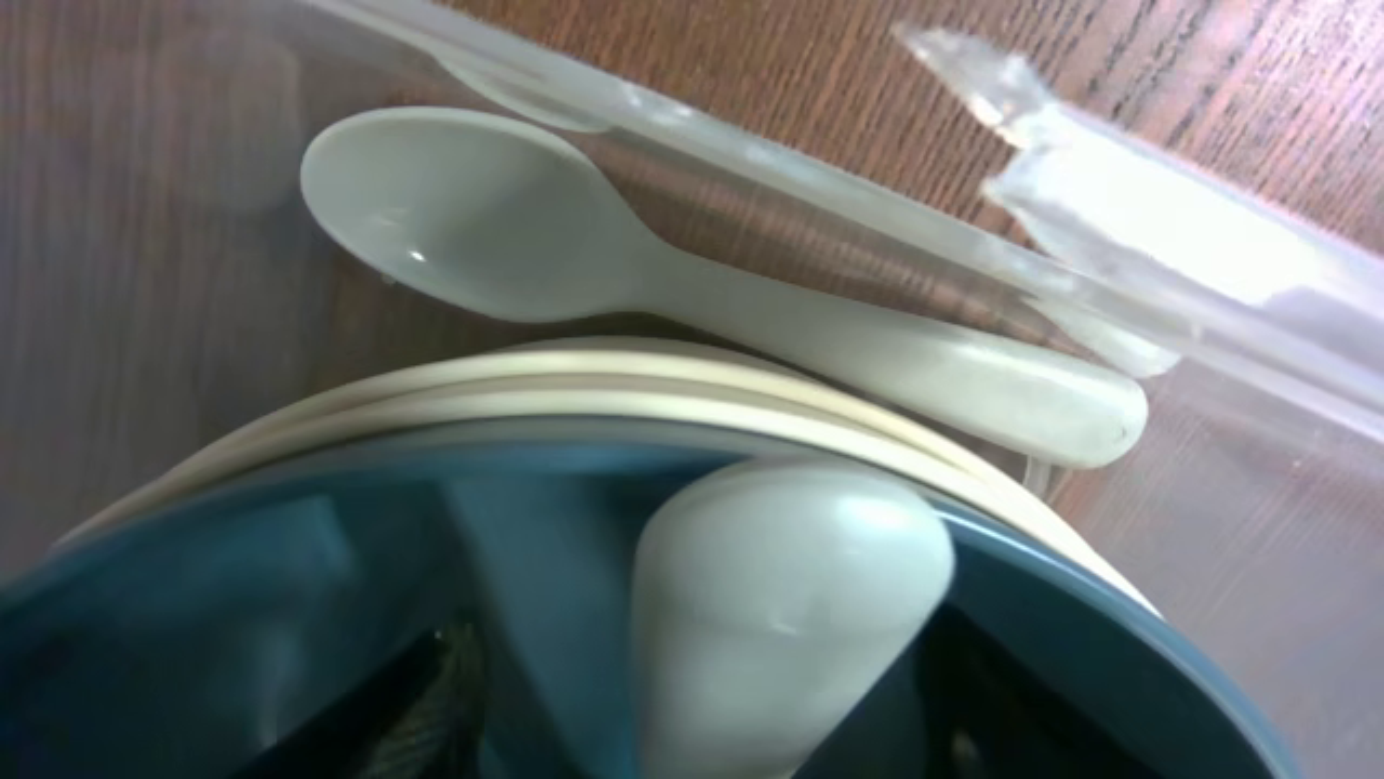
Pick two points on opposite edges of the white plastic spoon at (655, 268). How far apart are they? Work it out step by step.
True span ≈ 16.8 cm
Edge pixels: (308, 153), (1141, 431)
Span in the image = √((1141 - 308)² + (431 - 153)²) = 878 px
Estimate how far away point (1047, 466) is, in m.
0.152
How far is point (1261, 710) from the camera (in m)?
0.178
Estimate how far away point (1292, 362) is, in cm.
14.7
